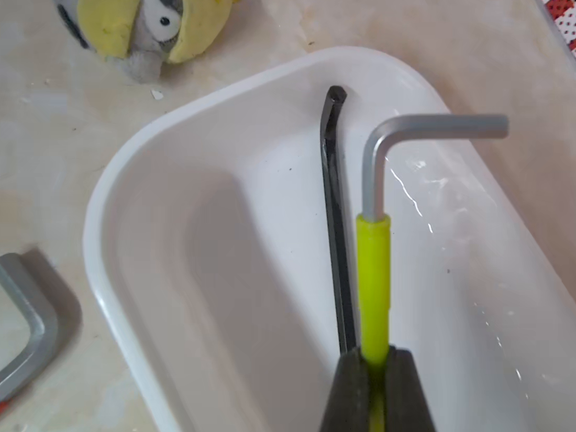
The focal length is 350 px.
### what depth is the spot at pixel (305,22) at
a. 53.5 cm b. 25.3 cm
b. 25.3 cm

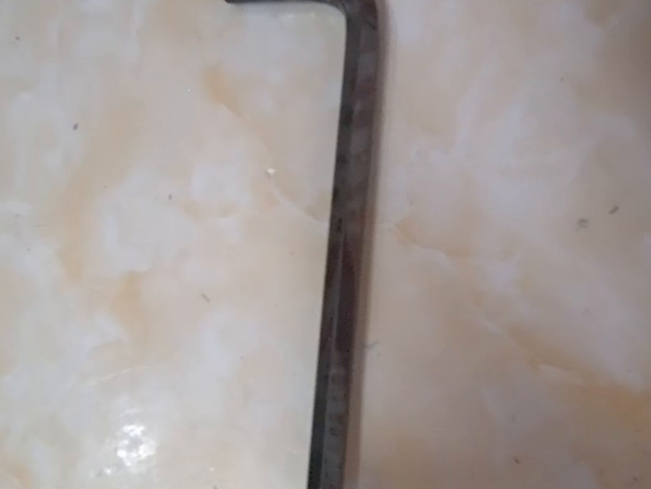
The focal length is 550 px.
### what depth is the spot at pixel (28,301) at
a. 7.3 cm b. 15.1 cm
b. 15.1 cm

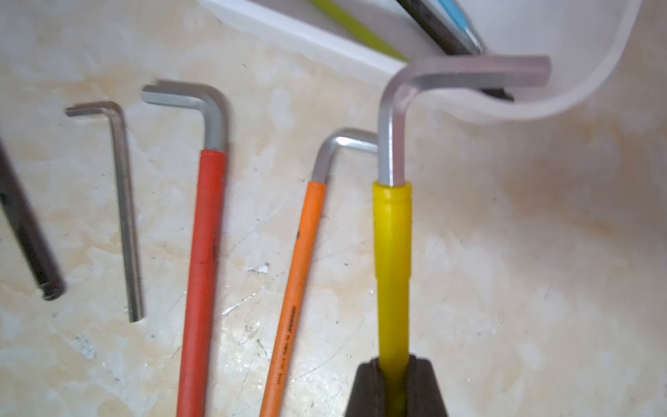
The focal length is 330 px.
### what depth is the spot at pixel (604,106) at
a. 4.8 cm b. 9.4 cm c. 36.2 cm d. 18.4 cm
d. 18.4 cm

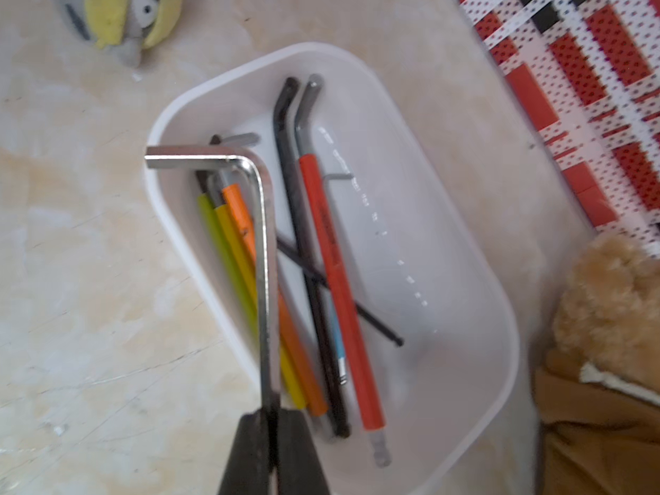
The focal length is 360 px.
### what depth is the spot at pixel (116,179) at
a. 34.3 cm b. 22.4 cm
b. 22.4 cm

